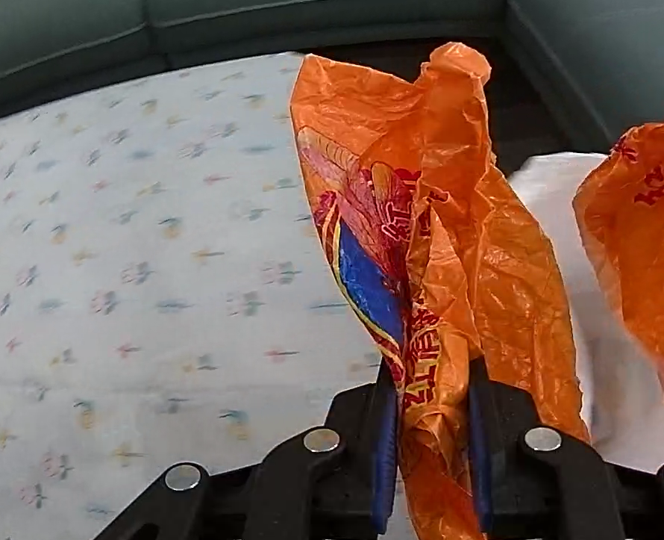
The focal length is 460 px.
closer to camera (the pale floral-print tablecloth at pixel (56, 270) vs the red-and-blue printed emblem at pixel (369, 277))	The red-and-blue printed emblem
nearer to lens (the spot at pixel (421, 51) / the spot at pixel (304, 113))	The spot at pixel (304, 113)
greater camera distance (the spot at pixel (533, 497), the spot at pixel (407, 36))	The spot at pixel (407, 36)
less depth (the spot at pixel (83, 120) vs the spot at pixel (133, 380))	The spot at pixel (133, 380)
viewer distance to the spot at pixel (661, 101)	46.3 cm
